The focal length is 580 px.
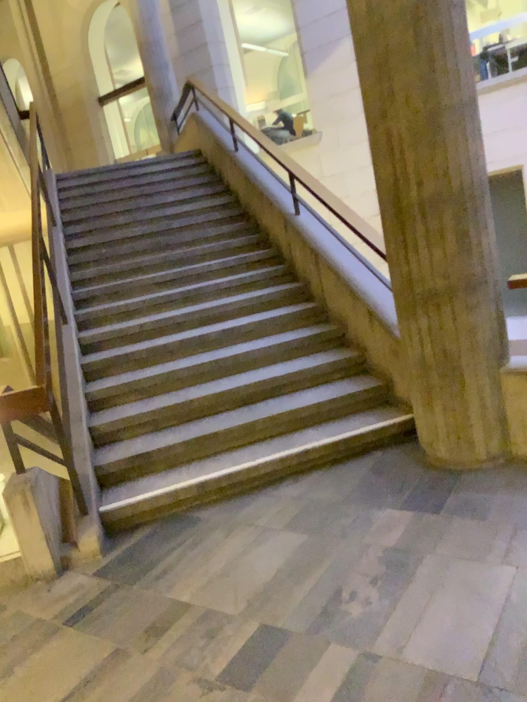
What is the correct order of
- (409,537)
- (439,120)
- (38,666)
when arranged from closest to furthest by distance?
(38,666) < (409,537) < (439,120)

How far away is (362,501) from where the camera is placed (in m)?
2.94

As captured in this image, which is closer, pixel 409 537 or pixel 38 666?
pixel 38 666

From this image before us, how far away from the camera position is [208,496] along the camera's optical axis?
333cm

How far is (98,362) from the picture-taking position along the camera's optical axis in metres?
4.27

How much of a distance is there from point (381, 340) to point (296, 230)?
156cm

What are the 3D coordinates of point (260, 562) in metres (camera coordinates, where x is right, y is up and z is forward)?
(-0.01, -0.98, 2.60)

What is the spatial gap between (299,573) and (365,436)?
4.10 feet

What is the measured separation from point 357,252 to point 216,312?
4.23 feet

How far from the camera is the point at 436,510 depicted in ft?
8.91

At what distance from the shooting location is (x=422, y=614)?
81.1 inches

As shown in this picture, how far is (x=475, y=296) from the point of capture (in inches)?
115

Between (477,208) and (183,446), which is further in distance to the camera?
(183,446)

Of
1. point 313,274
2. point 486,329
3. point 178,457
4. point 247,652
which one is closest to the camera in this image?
point 247,652

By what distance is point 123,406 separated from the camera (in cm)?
390

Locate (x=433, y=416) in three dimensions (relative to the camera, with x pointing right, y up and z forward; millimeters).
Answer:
(921, -395, 3113)

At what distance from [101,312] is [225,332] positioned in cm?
106

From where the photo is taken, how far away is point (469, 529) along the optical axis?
2.51 m

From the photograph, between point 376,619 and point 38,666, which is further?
point 38,666

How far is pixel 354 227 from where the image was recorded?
3.99 metres

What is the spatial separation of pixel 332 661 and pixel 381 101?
95.5 inches

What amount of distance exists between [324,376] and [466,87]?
6.74 feet

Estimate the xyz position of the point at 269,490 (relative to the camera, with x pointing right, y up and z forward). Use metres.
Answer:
(0.04, -0.84, 3.31)
